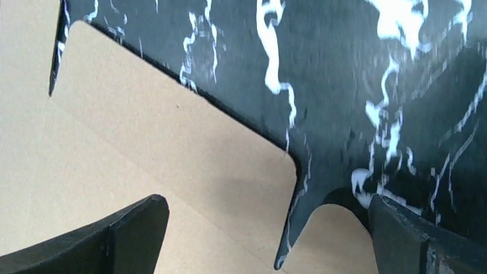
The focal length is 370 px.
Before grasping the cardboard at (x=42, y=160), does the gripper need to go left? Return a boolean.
true
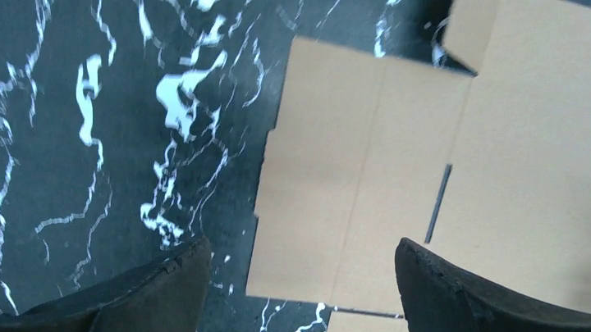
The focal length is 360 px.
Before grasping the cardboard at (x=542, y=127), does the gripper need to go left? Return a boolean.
false
